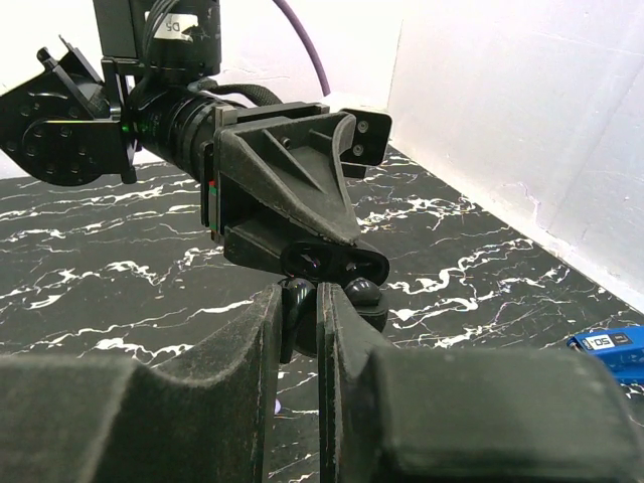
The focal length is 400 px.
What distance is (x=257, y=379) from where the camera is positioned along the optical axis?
6.9cm

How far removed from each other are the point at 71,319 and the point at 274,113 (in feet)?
0.898

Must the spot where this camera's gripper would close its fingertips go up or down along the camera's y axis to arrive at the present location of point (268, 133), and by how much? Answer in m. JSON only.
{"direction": "up", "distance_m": 0.073}

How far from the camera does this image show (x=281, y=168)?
0.653 ft

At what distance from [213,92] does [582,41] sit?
0.453 metres

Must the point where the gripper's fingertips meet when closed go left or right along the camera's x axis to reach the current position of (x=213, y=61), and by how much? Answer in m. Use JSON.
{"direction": "left", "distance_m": 0.060}

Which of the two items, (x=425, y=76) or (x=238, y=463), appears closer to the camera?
(x=238, y=463)

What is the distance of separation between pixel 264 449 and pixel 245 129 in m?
0.152

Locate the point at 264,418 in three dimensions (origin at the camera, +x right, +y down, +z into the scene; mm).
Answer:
(-12, 34, 79)

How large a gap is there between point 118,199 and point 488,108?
54.7 centimetres

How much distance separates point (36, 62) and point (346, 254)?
563 millimetres

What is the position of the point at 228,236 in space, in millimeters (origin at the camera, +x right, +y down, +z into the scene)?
(-51, -5, 214)

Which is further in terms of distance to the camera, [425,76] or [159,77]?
[425,76]

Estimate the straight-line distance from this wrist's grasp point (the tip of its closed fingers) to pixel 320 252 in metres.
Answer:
0.028

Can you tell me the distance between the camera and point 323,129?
0.772 feet

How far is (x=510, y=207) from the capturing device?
59.1 centimetres

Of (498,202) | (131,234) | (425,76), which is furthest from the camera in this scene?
(425,76)

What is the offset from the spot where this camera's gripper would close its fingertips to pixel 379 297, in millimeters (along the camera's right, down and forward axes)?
(32, 5, 16)

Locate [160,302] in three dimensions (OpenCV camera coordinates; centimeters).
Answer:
(-15.6, 5.5, 37.8)

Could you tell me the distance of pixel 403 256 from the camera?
0.477 m

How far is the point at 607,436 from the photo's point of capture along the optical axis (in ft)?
0.099

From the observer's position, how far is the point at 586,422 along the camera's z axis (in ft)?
0.101

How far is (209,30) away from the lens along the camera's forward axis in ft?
0.772

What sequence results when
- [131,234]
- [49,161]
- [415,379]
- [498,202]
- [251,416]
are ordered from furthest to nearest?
[498,202] > [131,234] > [49,161] > [251,416] > [415,379]

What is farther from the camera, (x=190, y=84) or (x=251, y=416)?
(x=190, y=84)

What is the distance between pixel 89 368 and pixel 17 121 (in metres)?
0.262

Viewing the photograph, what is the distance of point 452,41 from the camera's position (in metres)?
0.627
